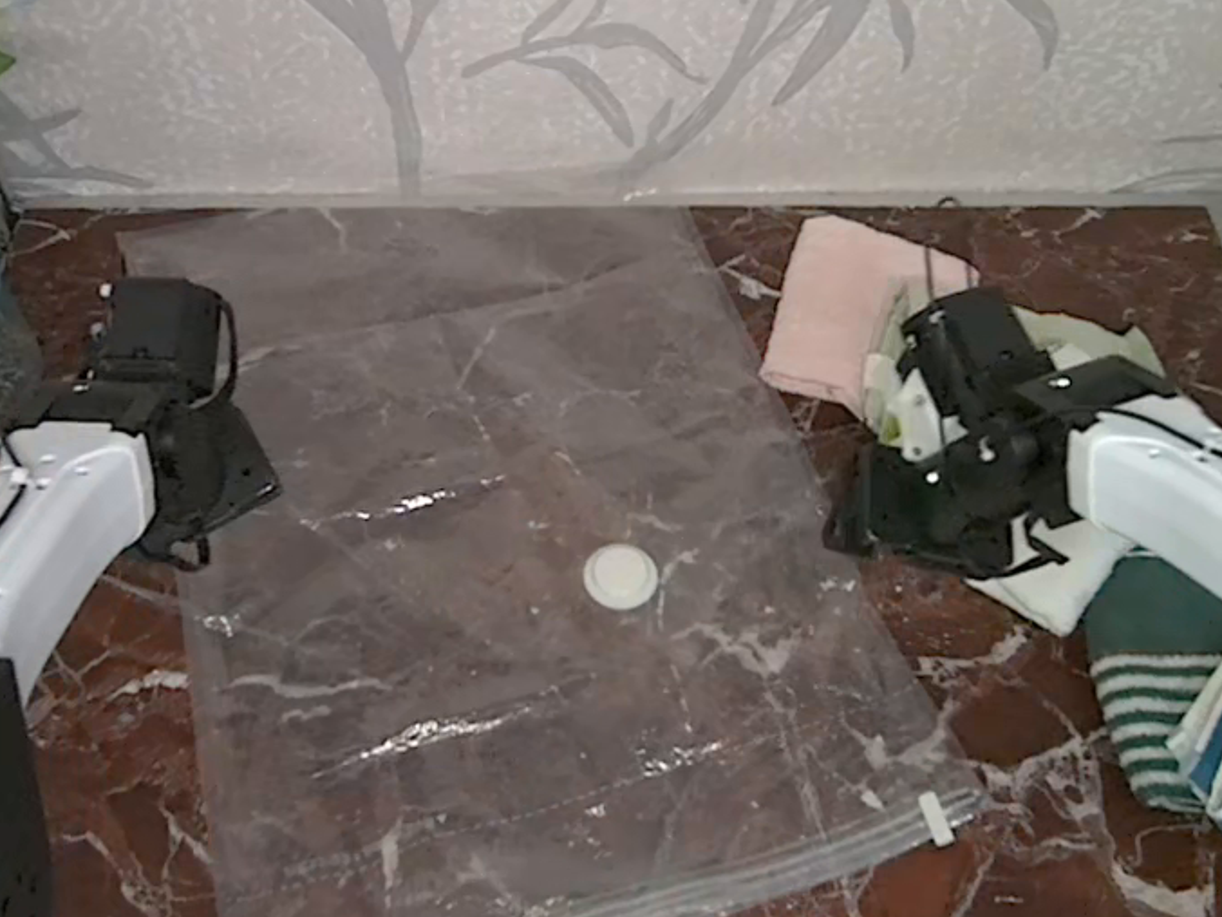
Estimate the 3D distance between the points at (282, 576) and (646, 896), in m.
0.35
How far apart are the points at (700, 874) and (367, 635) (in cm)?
28.4
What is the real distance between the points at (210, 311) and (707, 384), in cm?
47.2
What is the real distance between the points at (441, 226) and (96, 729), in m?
0.52
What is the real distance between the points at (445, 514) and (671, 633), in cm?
19.4
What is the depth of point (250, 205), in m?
1.25
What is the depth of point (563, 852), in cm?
85.5
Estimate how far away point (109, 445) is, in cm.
61.9
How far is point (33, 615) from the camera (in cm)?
52.6
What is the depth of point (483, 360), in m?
1.12
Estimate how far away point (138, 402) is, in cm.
65.5
